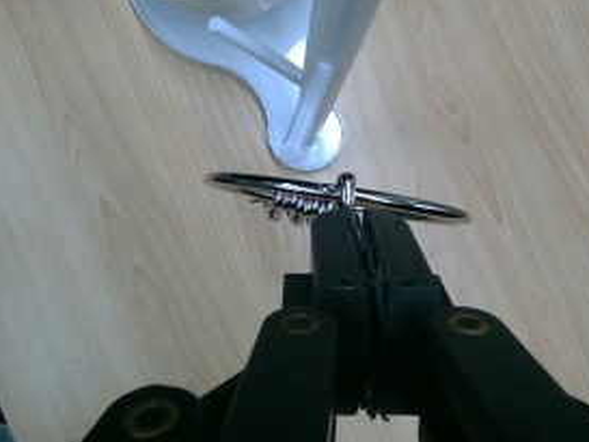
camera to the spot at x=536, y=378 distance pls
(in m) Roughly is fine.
approx. 0.06 metres
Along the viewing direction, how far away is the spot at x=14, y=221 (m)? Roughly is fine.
approx. 0.36 metres
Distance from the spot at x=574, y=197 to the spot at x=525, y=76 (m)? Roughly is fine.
approx. 0.11 metres
